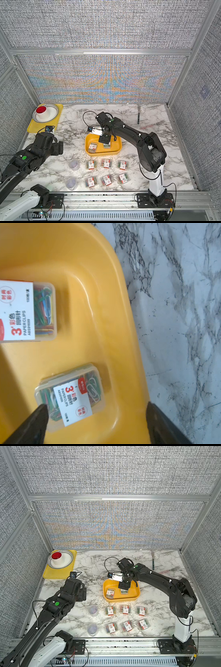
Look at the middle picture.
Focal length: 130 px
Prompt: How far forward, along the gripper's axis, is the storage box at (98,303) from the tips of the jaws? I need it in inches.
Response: 3.4 in

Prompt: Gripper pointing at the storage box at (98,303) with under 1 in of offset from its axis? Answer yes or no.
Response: no

